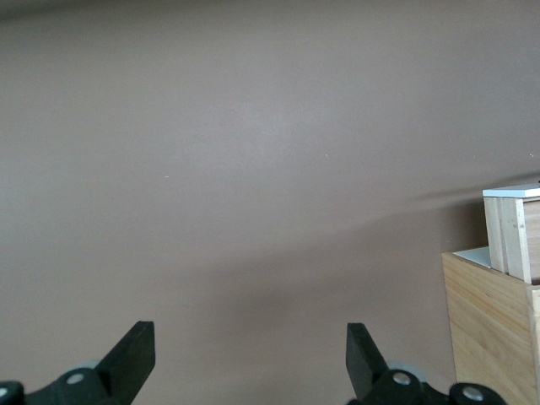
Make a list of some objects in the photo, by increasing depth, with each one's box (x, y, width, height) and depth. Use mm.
- small wooden box: [483, 184, 57, 100], 418 mm
- small wooden box: [442, 253, 98, 152], 452 mm

